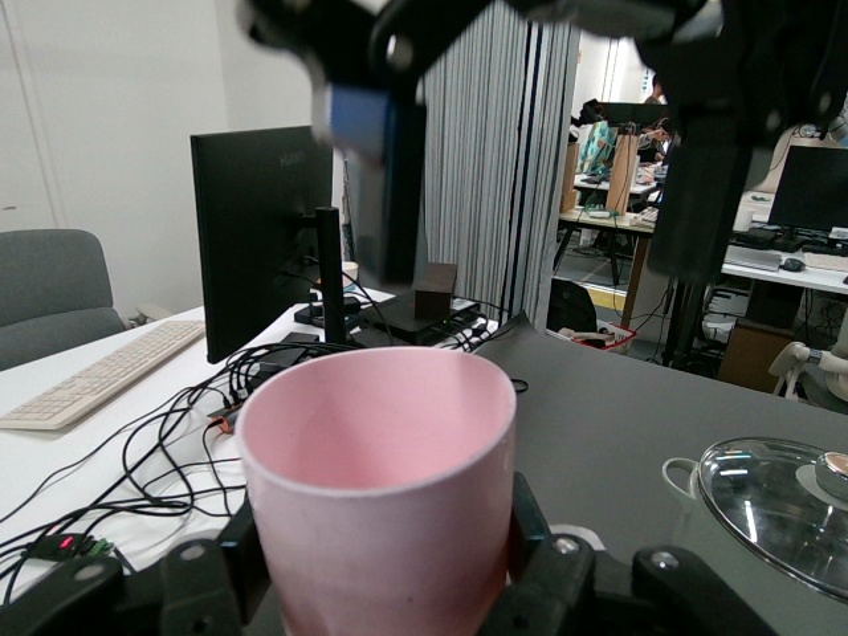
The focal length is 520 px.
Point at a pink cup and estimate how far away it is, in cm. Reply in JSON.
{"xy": [378, 449], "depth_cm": 15.0}
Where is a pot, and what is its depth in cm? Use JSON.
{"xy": [763, 502], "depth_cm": 50.8}
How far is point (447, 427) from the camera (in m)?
0.145
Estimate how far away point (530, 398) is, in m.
0.963
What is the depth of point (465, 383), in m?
0.140
